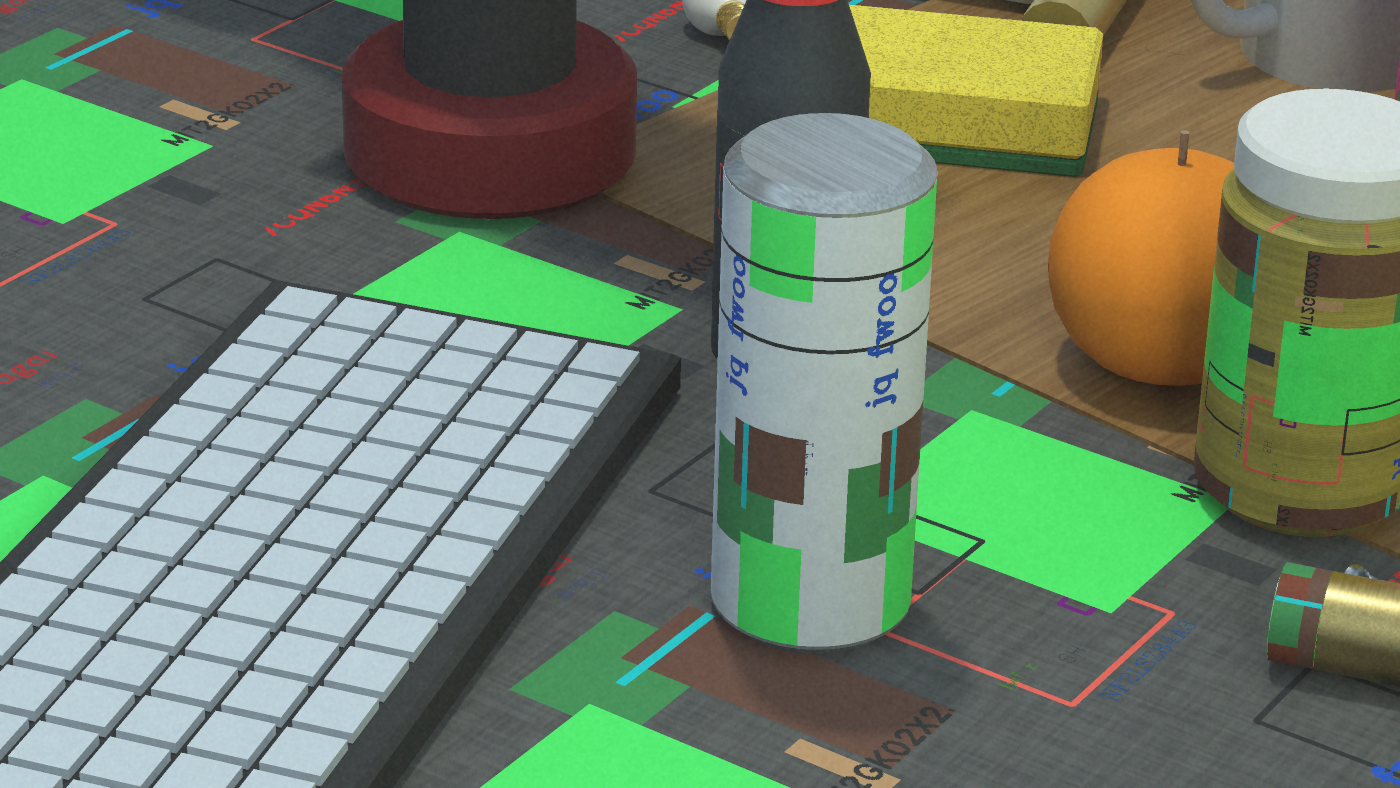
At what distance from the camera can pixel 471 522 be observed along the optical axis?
979 mm

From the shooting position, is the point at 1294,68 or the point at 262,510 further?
the point at 1294,68

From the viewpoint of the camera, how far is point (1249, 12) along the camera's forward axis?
49.82 inches

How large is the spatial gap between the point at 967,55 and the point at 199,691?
1.382ft

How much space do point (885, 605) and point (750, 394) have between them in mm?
72

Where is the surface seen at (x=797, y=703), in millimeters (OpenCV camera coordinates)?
(25, 79, 939)

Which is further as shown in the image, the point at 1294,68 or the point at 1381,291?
the point at 1294,68

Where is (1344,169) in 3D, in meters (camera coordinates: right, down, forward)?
(0.167, -0.058, 0.957)

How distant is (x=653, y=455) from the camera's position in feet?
3.43

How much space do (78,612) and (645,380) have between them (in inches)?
7.66

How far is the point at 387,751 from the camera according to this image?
894 mm

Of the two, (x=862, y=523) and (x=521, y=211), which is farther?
(x=521, y=211)

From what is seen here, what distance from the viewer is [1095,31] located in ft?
4.07

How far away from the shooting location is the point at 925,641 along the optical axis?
0.96m

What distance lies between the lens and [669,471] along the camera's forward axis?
3.406 ft

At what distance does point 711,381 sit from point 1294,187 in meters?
0.20

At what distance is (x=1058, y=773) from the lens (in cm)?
91.5
